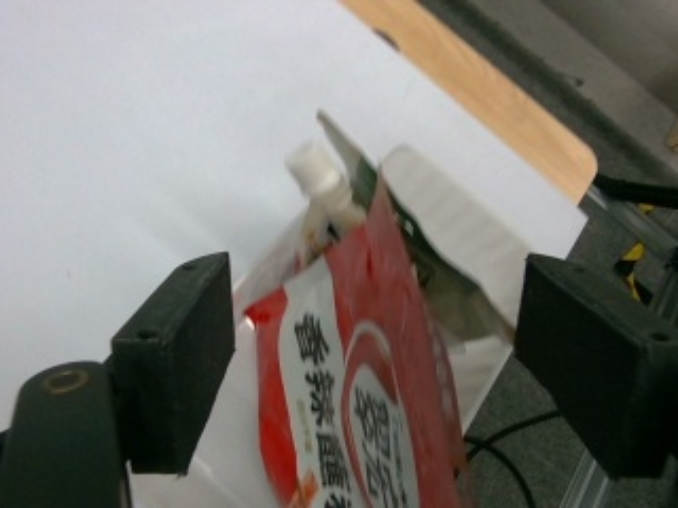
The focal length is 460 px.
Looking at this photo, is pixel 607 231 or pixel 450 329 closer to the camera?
pixel 450 329

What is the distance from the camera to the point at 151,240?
31.8cm

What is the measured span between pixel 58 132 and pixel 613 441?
0.369 meters

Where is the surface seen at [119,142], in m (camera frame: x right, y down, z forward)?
(-0.160, -0.081, 0.333)

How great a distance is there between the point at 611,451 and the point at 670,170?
160.0 cm

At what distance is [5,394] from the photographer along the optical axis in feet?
0.880

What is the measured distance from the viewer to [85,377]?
2.59 inches

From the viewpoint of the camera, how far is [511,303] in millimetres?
299

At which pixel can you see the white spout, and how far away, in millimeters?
(316, 176), 184 millimeters

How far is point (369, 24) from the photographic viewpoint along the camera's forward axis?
45.2 centimetres

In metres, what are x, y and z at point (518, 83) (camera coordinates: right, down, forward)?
(0.508, -0.485, 1.304)

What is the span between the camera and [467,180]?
399mm

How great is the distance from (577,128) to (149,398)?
58.19 inches

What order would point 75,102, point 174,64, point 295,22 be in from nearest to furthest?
point 75,102 → point 174,64 → point 295,22

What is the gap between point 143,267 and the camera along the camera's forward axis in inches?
12.22

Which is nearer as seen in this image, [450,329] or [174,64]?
[450,329]

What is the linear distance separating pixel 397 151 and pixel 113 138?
8.14 inches

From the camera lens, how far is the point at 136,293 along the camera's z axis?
11.99 inches
